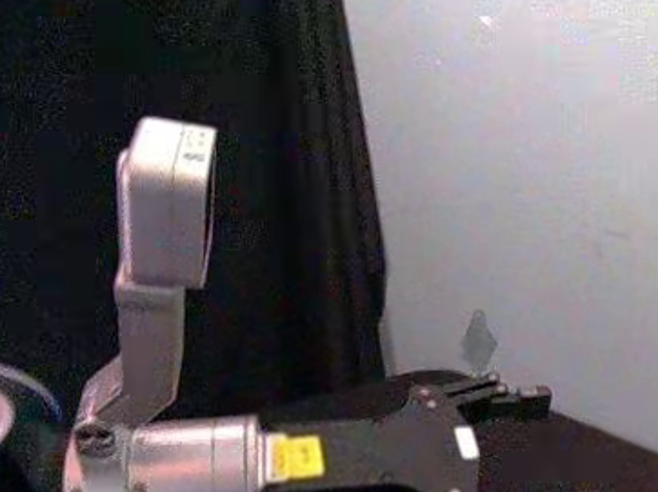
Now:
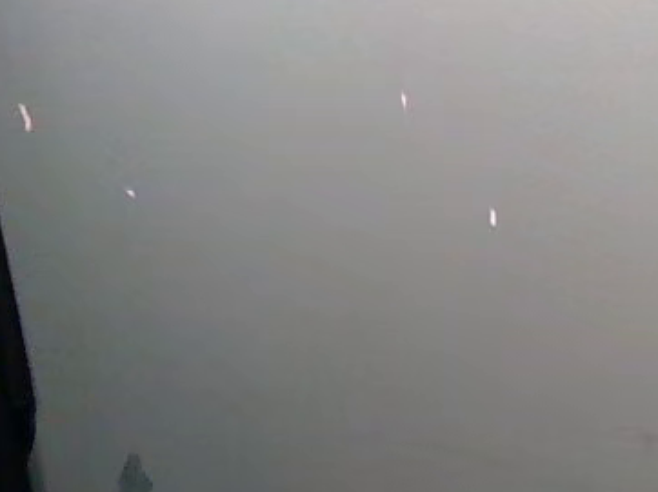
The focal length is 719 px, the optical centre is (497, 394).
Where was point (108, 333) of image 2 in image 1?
[457, 184]
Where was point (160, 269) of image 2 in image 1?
[516, 102]
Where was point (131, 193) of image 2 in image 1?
[487, 20]
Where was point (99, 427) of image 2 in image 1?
[445, 286]
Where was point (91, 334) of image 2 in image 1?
[441, 188]
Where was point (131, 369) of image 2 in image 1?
[480, 220]
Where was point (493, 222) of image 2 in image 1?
out of view
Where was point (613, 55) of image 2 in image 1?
out of view
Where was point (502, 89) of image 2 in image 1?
out of view
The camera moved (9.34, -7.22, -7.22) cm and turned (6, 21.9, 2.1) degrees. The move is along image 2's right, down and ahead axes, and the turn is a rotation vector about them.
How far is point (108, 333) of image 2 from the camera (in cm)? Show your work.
Same point in image 1: (457, 184)
Lens distortion: small
With the camera's turn undone = (457, 184) rotated by (-6, -21.9, -2.1) degrees = (158, 254)
Parallax in y = 254 - 333 = -79 px
Pixels from centre = 254 - 394 = -140 px
Depth = (focal length * move down - pixels from centre * move ahead) / parallax = (719 * (-7.22) - (-140) * (-7.22)) / (-79) = (-5191.18 - 1010.8) / (-79) = -6201.98 / (-79) = 78.5 cm
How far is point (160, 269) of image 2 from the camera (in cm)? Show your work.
Same point in image 1: (516, 102)
Lens distortion: small
With the camera's turn undone = (516, 102) rotated by (-6, -21.9, -2.1) degrees = (224, 175)
Parallax in y = 175 - 269 = -94 px
Pixels from centre = 175 - 394 = -219 px
Depth = (focal length * move down - pixels from centre * move ahead) / parallax = (719 * (-7.22) - (-219) * (-7.22)) / (-94) = (-5191.18 - 1581.18) / (-94) = -6772.36 / (-94) = 72.0 cm
